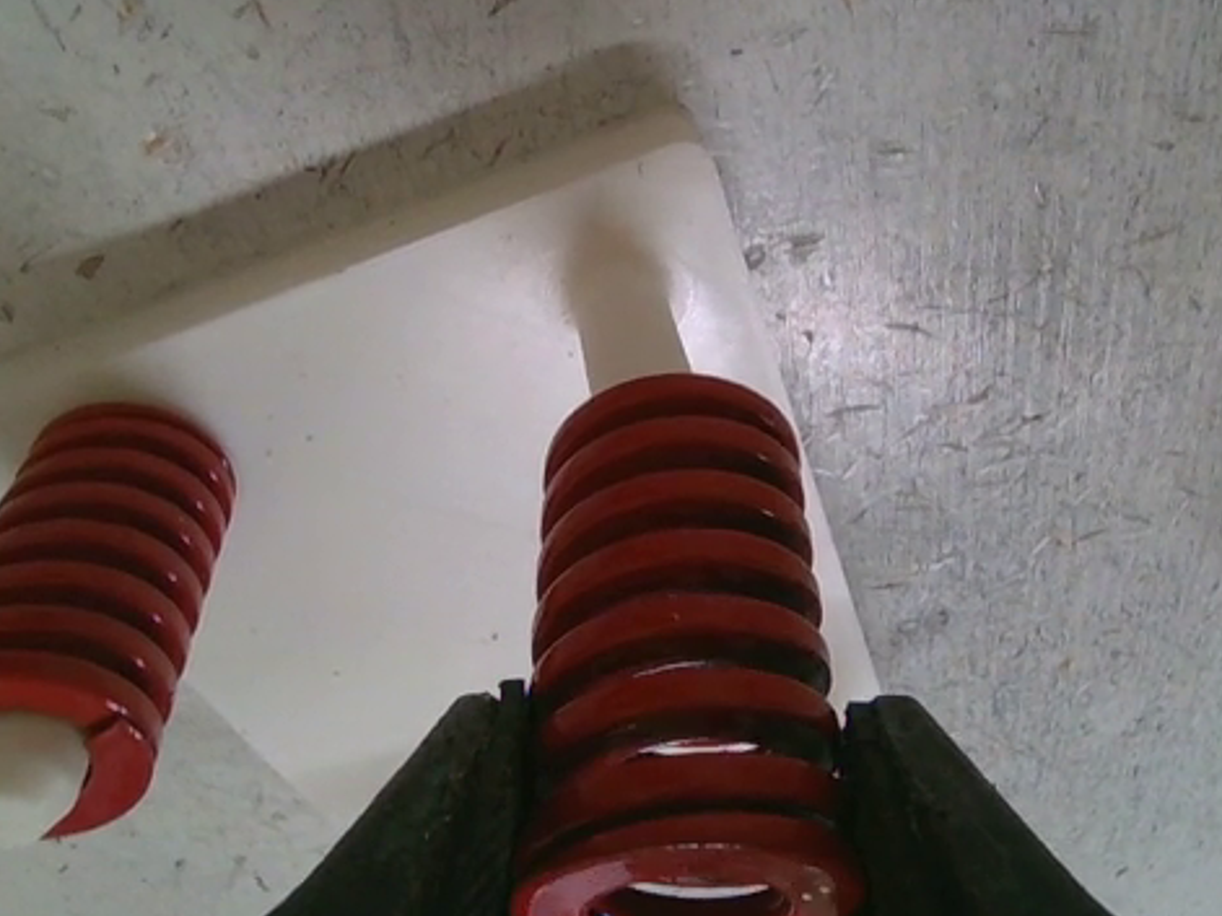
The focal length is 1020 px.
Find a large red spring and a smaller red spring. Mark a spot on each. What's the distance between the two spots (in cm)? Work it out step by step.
Large red spring: pixel (681, 839), depth: about 7.6 cm
Smaller red spring: pixel (68, 611), depth: about 11.6 cm
Gap in the image plane: about 7.2 cm
Depth gap = 11.6 - 7.6 = 4.0 cm
Distance = sqrt(gap in the image plane^2 + depth gap^2) = sqrt(7.2^2 + 4.0^2) = 8.2 cm
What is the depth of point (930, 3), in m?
0.151
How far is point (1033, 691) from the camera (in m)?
0.256
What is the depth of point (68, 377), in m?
0.147
